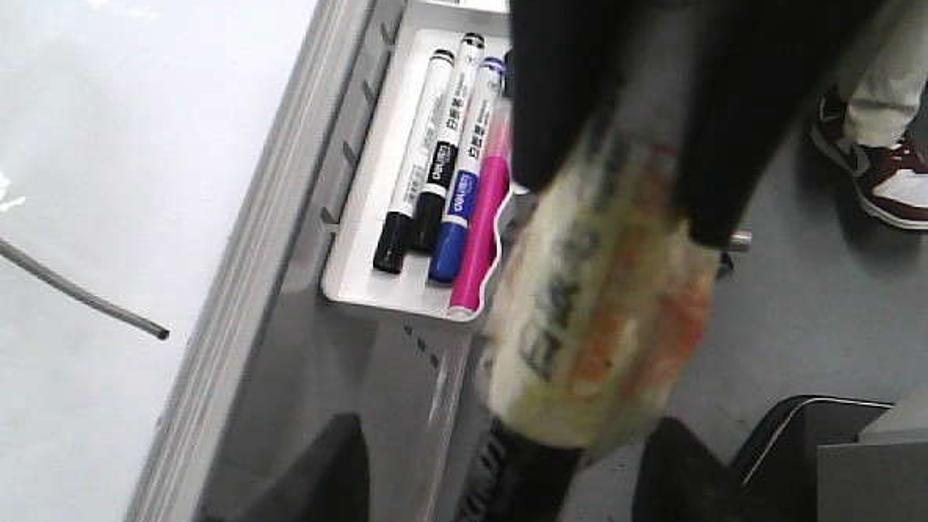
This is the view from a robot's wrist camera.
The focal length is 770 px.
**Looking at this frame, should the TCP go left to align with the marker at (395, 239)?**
yes

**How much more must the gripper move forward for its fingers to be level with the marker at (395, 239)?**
29.3 centimeters forward.

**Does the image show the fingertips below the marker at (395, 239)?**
Yes.

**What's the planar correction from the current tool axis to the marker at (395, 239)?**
5.3 centimeters left, 6.7 centimeters down.

